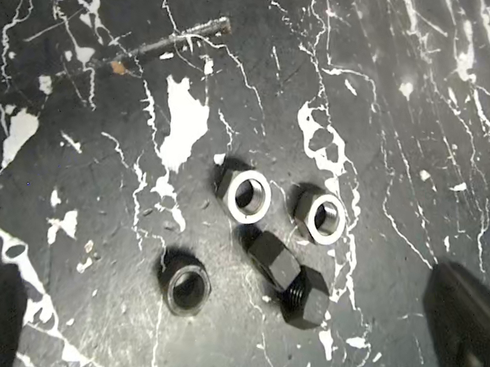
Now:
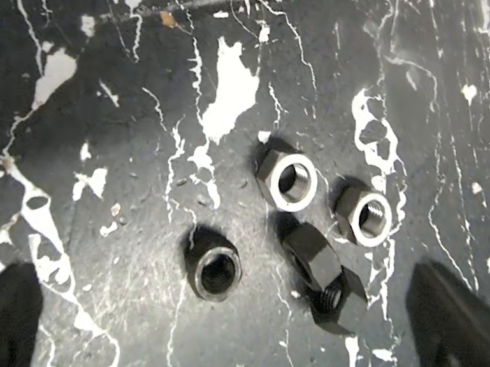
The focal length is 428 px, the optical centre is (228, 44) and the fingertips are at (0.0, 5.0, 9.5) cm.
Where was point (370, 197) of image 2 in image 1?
[322, 199]
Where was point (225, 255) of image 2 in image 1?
[194, 272]
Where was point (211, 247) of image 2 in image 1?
[179, 267]
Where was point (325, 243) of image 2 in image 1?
[282, 247]
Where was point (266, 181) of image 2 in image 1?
[224, 199]
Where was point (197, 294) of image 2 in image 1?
[172, 312]
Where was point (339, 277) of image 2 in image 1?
[299, 276]
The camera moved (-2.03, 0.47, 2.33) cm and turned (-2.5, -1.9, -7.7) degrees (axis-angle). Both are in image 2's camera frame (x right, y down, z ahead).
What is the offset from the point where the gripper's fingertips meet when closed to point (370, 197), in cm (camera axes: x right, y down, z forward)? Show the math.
Same point in image 1: (322, 199)
Lens distortion: small
With the camera's turn undone = (322, 199) rotated by (2.5, 1.9, 7.7) degrees = (315, 191)
Disparity in x = 315 − 370 = -55 px
Pixels from centre = 315 − 228 = 87 px
Depth = (focal length × move right − pixels from centre × move ahead) ÷ disparity = (428 × (-2.03) − 87 × 2.33) ÷ (-55) = (-868.84 − 202.71) ÷ (-55) = -1071.55 ÷ (-55) = 19.5 cm
Right of the camera ≈ 6.5 cm
Down from the camera ≈ 6.6 cm
Offset = (right, down, depth) − fingertips = (6.5, 6.6, 19.5) − (0.0, 5.0, 9.5) = (6.5, 1.6, 10.0) cm
Between the fingers? no
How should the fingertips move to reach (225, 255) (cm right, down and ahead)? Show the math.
Same point in image 1: (194, 272)
Lens distortion: small
With the camera's turn undone = (194, 272) rotated by (2.5, 1.9, 7.7) degrees = (181, 242)
Disparity in x = 181 − 225 = -44 px
Pixels from centre = 181 − 228 = -47 px
Depth = (focal length × move right − pixels from centre × move ahead) ÷ disparity = (428 × (-2.03) − (-47) × 2.33) ÷ (-44) = (-868.84 − (-109.51)) ÷ (-44) = -759.33 ÷ (-44) = 17.3 cm
Right of the camera ≈ -0.1 cm
Down from the camera ≈ 8.0 cm
Offset = (right, down, depth) − fingertips = (-0.1, 8.0, 17.3) − (0.0, 5.0, 9.5) = (-0.1, 3.0, 7.8) cm
Between the fingers? no
